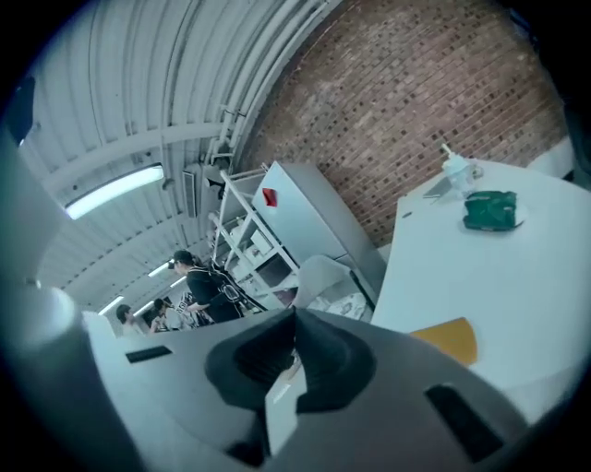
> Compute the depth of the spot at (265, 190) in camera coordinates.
1.12 m
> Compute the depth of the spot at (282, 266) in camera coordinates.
2.10 m
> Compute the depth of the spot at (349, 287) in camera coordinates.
1.07 m
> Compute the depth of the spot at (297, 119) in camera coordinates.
1.24 m
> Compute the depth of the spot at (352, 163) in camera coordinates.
1.20 m
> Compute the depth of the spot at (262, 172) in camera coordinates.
1.69 m
